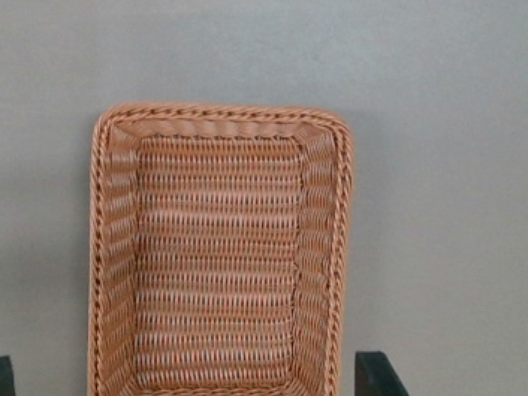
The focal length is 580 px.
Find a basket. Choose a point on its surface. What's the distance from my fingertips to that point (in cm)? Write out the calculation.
Where the fingertips would meet: pixel (185, 363), depth ≈ 16.4 cm
Basket: pixel (222, 202), depth ≈ 60.1 cm
Forward = object depth − fingertip depth = 60.1 − 16.4 = 43.7 cm
Right of the fingertips ≈ 0.9 cm
Down from the fingertips ≈ -0.9 cm
Total distance = √(forward² + right² + down²) = √(43.7² + 0.9² + (-0.9)²) = 43.7 cm
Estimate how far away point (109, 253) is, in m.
0.56
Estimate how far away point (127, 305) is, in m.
0.59
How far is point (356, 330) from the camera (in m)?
0.62
